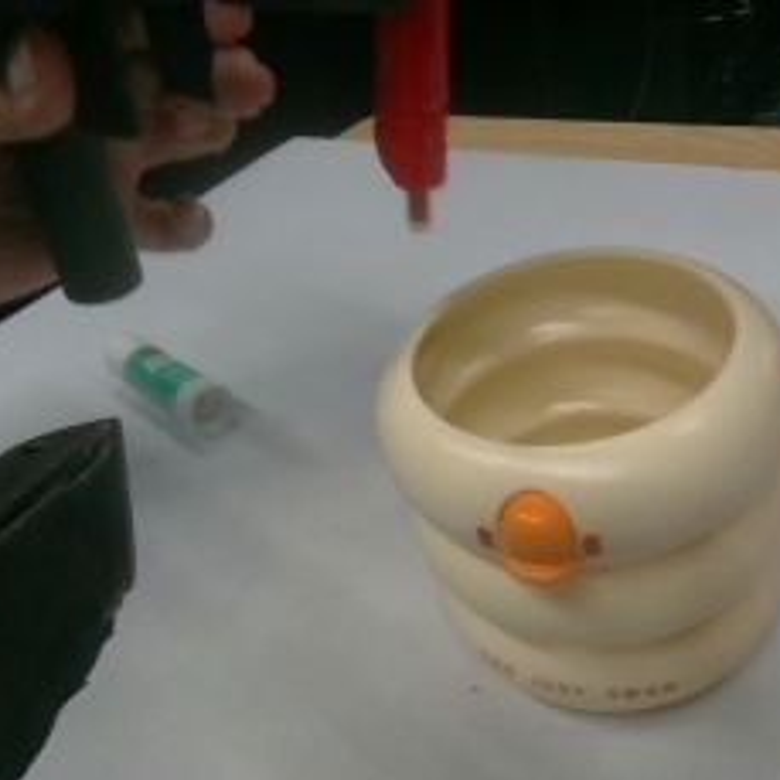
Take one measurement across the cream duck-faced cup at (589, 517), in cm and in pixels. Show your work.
Real span ~ 12.5 cm
Edges: (589, 250), (589, 710)
Span in pixels = 710 - 250 = 460 px
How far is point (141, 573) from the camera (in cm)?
30.0
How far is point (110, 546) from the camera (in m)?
0.080
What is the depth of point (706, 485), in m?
0.152
